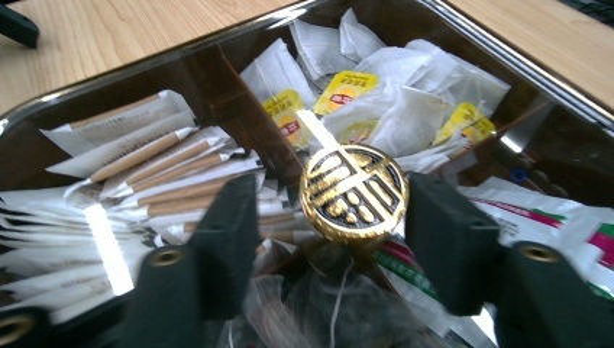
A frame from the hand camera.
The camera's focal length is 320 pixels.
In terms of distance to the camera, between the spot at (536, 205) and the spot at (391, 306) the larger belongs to the spot at (536, 205).
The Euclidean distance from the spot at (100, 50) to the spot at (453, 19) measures twenty-seven centimetres.
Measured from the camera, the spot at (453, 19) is eighteen centimetres away.
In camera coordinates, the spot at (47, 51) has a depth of twenty-six centimetres.
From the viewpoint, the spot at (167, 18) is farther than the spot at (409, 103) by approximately thirteen centimetres.
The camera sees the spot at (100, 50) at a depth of twenty-six centimetres.
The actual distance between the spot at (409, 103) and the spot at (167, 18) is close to twenty-four centimetres.
